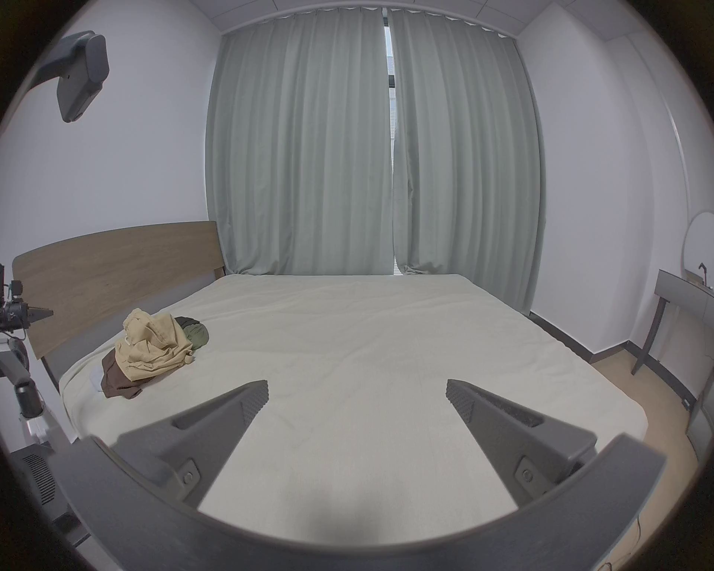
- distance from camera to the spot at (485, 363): 19 inches
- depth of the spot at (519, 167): 43 inches
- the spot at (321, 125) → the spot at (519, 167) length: 62 inches
